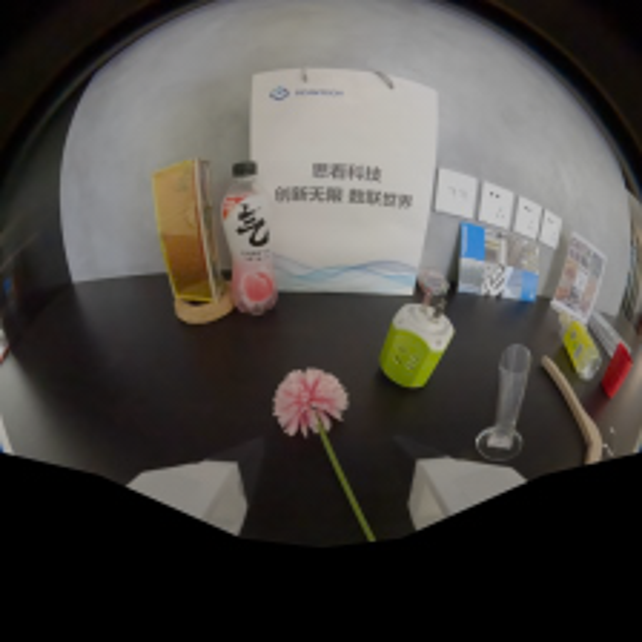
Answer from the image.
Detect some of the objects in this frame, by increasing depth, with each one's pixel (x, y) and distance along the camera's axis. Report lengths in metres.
clear glass vase: [497, 442], 0.155 m
pink flower: [305, 399], 0.191 m
green soap dispenser bottle: [417, 339], 0.204 m
pink beverage bottle: [245, 213], 0.258 m
white paper bag: [345, 159], 0.274 m
white wall socket: [497, 202], 0.354 m
white wall socket: [457, 193], 0.361 m
blue and white box: [494, 262], 0.406 m

